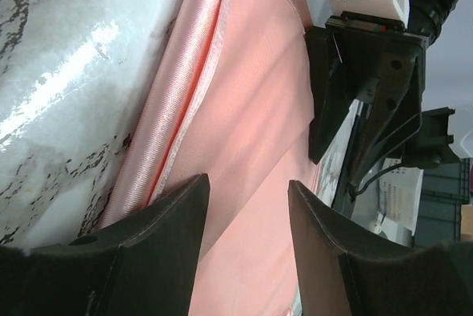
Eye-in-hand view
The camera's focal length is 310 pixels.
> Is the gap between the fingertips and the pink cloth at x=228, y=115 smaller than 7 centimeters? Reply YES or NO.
YES.
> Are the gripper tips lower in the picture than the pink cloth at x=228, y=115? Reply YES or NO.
YES.
